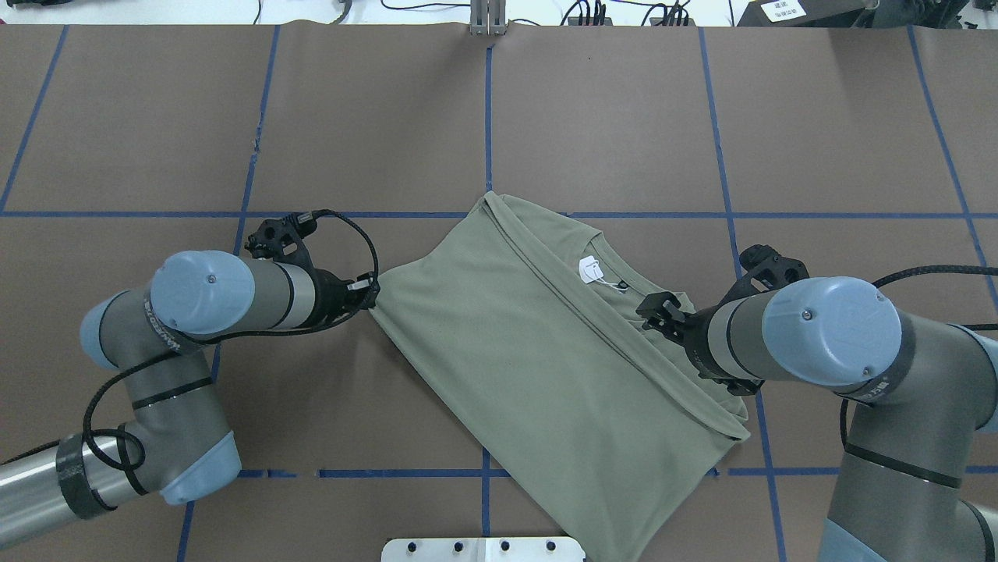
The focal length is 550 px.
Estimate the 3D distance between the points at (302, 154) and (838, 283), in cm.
83.2
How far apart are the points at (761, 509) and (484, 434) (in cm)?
39.0
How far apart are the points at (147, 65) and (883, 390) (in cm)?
119.7
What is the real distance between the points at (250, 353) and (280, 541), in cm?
26.6
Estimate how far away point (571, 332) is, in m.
0.82
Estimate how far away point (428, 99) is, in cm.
98.0
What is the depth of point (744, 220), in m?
0.90
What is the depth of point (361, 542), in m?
0.73
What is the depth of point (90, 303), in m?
0.84
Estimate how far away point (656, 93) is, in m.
0.99
